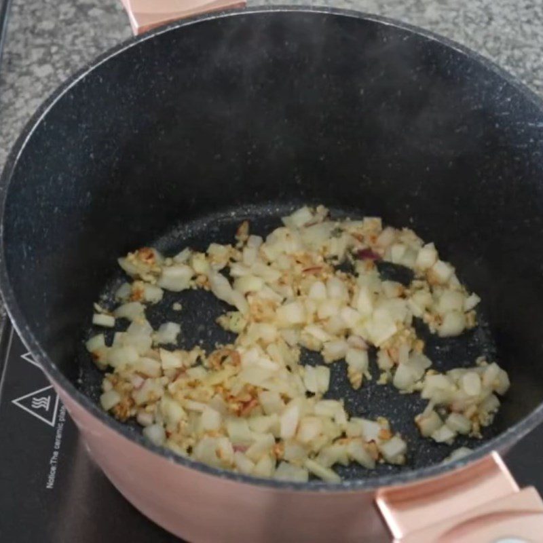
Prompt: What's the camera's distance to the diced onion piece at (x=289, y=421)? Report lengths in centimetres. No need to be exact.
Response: The camera sees the diced onion piece at (x=289, y=421) at a depth of 52 centimetres.

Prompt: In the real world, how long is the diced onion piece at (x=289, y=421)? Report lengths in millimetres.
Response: Physically, the diced onion piece at (x=289, y=421) is about 15 millimetres in length.

